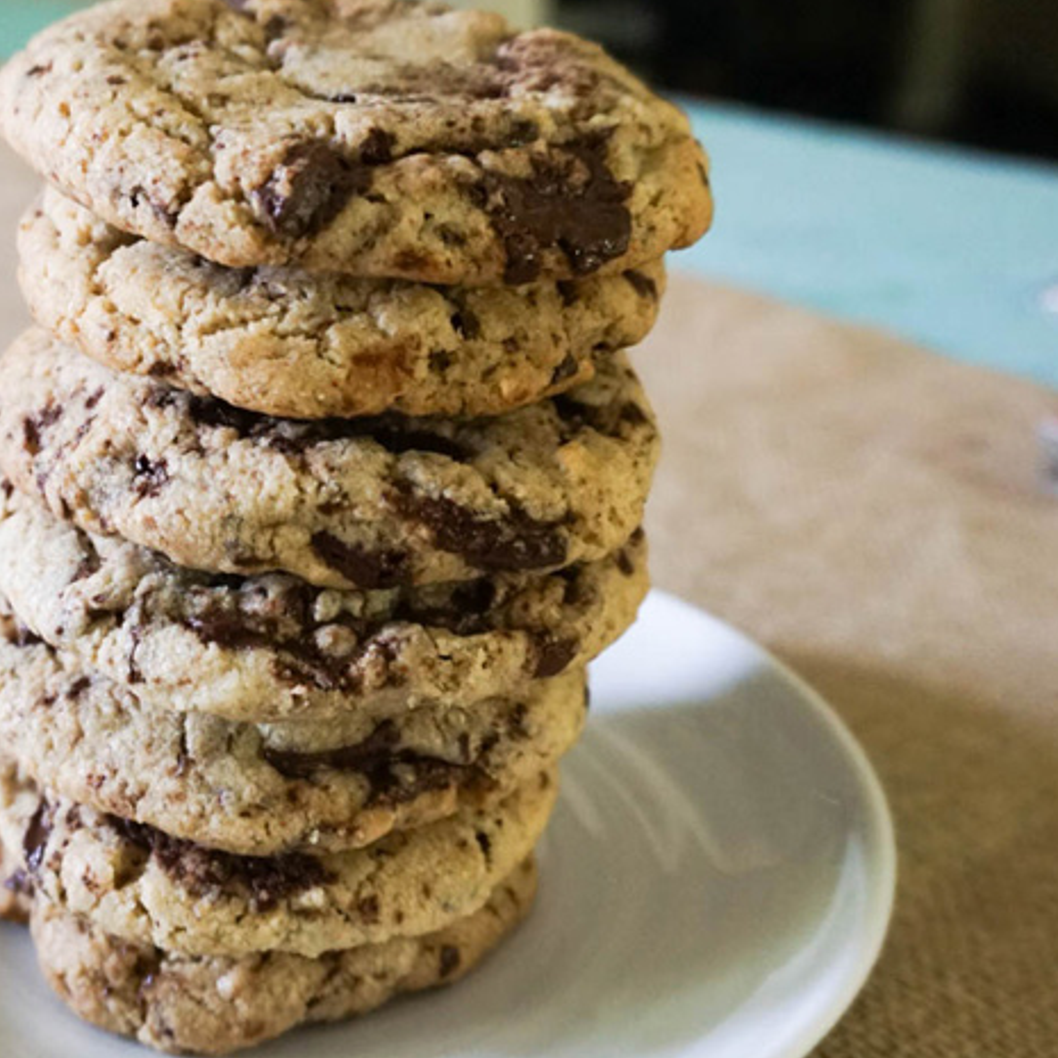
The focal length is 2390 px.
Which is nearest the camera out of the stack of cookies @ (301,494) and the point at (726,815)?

The stack of cookies @ (301,494)

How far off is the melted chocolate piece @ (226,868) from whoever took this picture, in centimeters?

Roughly 33.1 cm

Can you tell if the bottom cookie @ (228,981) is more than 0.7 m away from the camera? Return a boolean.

False

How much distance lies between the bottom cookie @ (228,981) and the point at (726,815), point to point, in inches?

Roughly 3.6 in

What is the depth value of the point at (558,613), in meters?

Roughly 0.326 m

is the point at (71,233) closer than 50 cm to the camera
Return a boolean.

True

